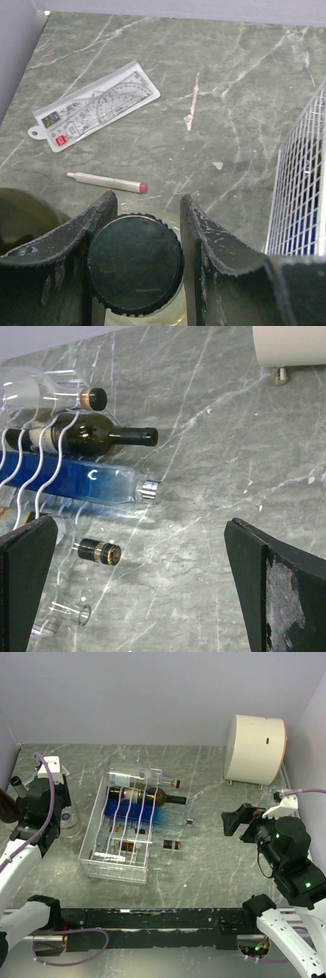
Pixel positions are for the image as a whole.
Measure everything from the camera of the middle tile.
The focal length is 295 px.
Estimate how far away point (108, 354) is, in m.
0.644
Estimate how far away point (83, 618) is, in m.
0.431
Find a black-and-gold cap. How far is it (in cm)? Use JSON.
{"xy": [99, 550], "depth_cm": 40.0}
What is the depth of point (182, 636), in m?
0.374
